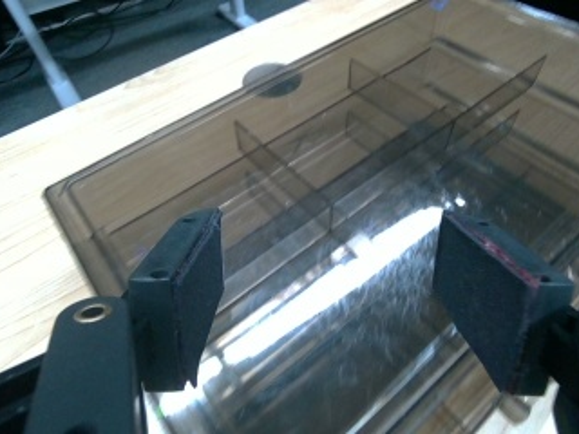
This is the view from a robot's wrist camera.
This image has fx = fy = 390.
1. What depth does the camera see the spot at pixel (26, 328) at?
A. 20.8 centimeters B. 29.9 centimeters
A.
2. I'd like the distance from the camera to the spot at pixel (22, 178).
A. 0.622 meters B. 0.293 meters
B.
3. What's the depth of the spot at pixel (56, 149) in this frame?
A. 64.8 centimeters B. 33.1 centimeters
B.
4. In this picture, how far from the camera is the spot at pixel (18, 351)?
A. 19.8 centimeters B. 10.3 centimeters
A.
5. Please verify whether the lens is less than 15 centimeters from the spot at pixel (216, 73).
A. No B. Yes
A.
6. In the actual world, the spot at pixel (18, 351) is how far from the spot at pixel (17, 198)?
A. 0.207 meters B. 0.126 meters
B.
